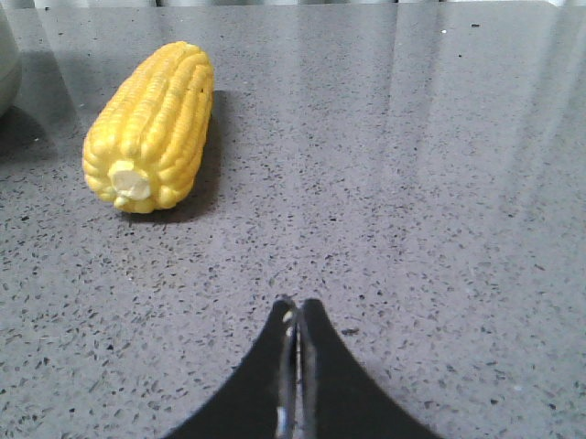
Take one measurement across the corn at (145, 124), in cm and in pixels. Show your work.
Real span: about 5.2 cm
Endpoints: (100, 113), (206, 139)
Span in the image = sqrt((206 - 100)^2 + (139 - 113)^2) = 109 px
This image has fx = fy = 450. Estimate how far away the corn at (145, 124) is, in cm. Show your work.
Depth = focal length * real span / span in the image = 450 * 5.2 / 109 = 21.5 cm
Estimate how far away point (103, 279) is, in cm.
18.8
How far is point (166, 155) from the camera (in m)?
0.20
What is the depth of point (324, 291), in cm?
18.1
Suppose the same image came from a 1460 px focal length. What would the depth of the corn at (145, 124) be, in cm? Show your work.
Depth = focal length * real span / span in the image = 1460 * 5.2 / 109 = 69.7 cm
